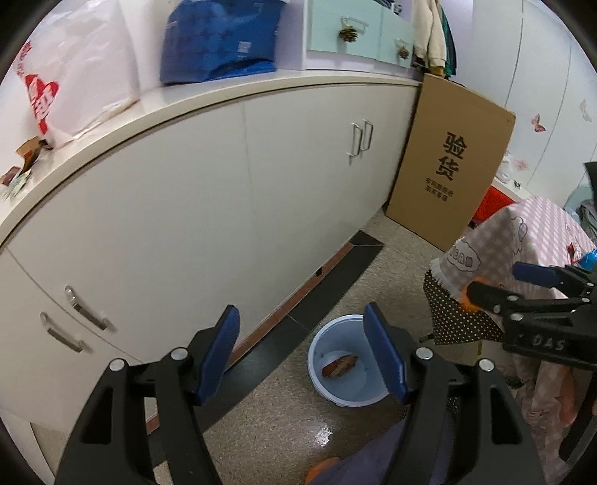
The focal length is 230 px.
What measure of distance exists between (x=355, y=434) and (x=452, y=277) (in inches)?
23.32

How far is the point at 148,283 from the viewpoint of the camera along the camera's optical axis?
1.006 ft

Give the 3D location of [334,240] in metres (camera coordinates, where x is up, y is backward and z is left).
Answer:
(0.034, -0.882, -0.134)

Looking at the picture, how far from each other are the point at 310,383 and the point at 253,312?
0.320 metres

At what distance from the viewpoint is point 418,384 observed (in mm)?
60

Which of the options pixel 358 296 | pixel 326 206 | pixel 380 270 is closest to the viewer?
pixel 326 206

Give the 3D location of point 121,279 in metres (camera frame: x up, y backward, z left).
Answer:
(-0.044, -0.258, 0.261)

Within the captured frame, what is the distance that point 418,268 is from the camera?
1.019 m

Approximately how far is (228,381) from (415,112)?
1.392 meters

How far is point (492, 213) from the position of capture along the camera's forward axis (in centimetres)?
103.9

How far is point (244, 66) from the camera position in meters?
0.371

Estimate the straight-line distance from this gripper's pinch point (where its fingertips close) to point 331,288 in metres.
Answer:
0.835

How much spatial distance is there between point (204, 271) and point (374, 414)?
2.317 feet

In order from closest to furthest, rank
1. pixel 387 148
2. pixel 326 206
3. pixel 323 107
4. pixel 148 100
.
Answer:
1. pixel 148 100
2. pixel 323 107
3. pixel 326 206
4. pixel 387 148

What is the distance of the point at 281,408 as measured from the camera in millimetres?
624

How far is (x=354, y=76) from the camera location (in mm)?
413

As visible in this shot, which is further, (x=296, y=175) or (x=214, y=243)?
(x=296, y=175)

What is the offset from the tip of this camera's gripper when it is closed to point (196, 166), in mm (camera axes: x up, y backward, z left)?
(148, -148, 143)

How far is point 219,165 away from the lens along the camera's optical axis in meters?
0.310

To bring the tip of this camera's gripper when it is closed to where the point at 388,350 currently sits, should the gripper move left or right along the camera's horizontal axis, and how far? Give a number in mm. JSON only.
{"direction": "right", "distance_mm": 35}

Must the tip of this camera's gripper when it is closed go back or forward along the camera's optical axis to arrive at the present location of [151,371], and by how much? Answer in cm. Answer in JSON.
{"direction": "back", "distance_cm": 6.5}

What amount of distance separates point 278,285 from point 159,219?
1.557 ft

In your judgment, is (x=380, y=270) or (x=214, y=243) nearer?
(x=214, y=243)

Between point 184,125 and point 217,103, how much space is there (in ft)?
0.181

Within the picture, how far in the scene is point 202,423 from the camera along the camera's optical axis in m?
0.561

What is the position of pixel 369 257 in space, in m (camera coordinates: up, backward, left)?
(-0.038, -1.057, -0.331)

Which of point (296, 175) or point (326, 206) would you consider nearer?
point (296, 175)
